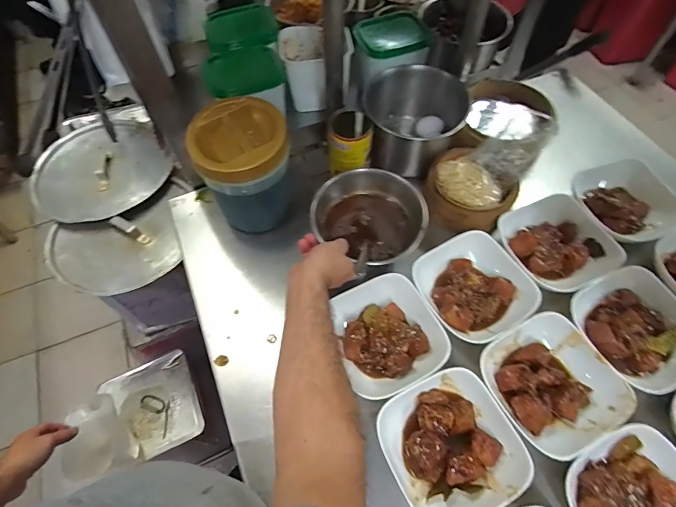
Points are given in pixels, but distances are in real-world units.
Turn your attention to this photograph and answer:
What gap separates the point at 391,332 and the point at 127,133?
33.43 inches

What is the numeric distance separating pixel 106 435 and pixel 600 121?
1.32 meters

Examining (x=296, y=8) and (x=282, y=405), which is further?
(x=296, y=8)

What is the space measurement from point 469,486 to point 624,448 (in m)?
0.20

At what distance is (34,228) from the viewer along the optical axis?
5.762 feet

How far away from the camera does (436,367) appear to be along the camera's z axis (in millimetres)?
486

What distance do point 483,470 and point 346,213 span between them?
397 mm

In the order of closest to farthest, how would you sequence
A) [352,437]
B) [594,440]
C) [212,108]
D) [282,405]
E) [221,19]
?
[352,437] < [282,405] < [594,440] < [212,108] < [221,19]

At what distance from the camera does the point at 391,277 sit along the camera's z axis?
55.4 centimetres

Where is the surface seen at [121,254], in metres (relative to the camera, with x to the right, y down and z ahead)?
(-0.464, 0.002, 0.815)

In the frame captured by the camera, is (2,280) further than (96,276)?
Yes

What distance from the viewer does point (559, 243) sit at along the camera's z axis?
1.913 feet

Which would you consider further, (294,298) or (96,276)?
(96,276)

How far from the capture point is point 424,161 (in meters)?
0.67

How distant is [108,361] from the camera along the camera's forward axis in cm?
145.7

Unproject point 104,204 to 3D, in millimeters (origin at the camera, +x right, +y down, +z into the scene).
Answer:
(-506, -105, 825)

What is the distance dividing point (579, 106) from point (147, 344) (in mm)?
1265

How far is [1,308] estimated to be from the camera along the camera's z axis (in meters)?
1.61

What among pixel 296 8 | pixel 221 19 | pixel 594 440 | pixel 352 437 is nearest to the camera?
pixel 352 437

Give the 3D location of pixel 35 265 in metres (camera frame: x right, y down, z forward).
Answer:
(-1.334, 0.055, 1.681)

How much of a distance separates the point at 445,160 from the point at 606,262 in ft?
0.95

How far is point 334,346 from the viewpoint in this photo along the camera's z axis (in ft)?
1.32

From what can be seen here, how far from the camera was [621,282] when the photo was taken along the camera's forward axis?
545mm
